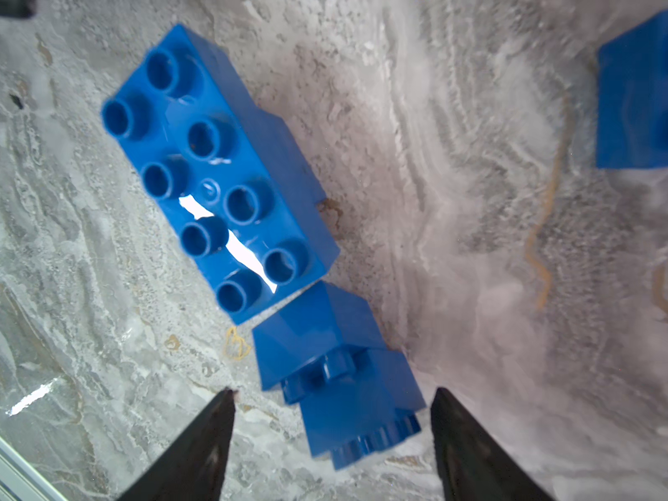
Tell me how far into the scene the spot at (x=637, y=101) sits, measured from the camera. Roughly is fine. Around 7cm.
Tell me how far into the scene the spot at (x=518, y=223) sits, measured from the camera. Roughly is fine. Around 9cm.
Tell me how far into the scene the long blue brick at pixel (x=214, y=174) sits, measured from the camera. Roughly is fine. Around 7cm.
Tell me how far into the scene the spot at (x=503, y=390) sits, measured from the camera. Roughly is fine. Around 11cm.
Tell me how far into the scene the spot at (x=645, y=440) sits, measured from the camera. Roughly is fine. Around 10cm.
Tell me how far into the scene the spot at (x=203, y=246) sits, measured from the camera. Roughly is fine. Around 7cm.
Distance between the spot at (x=518, y=223) and the spot at (x=645, y=440) please
Roughly is fine. Around 9cm.
Guess how far the spot at (x=432, y=471) is from the lens. Roughly is fine. Around 13cm.
